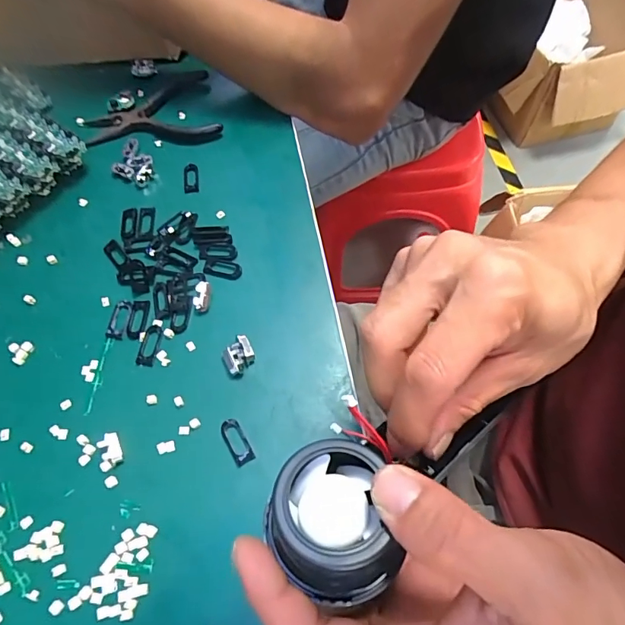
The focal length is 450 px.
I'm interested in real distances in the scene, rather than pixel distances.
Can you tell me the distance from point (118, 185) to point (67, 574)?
10.95 inches

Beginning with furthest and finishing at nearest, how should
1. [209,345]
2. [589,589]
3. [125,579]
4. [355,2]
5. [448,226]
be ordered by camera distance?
1. [448,226]
2. [355,2]
3. [209,345]
4. [125,579]
5. [589,589]

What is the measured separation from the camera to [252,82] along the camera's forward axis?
0.373 meters

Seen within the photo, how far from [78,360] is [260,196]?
18.0cm

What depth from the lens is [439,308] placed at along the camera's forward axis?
188 millimetres

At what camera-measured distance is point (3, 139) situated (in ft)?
1.138

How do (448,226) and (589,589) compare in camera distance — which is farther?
(448,226)

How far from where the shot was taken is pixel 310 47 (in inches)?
13.73

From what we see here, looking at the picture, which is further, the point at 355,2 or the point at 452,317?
the point at 355,2

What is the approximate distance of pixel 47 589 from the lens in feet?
0.785

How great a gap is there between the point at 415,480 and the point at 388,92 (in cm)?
32.4

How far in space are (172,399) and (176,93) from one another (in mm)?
281

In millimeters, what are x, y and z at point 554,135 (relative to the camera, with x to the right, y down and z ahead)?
(695, -507, 1287)

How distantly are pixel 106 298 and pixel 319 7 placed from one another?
2.045ft

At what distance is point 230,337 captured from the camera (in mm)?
307

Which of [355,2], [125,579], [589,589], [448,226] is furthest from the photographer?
[448,226]

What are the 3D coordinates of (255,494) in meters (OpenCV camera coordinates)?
(-0.033, 0.106, 0.260)

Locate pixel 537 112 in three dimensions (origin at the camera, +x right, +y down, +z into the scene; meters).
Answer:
(0.605, -0.536, 1.204)

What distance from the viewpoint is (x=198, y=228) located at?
34.4cm

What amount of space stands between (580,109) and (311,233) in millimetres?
1148

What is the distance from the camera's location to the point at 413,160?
0.693m

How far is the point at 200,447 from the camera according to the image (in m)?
0.273
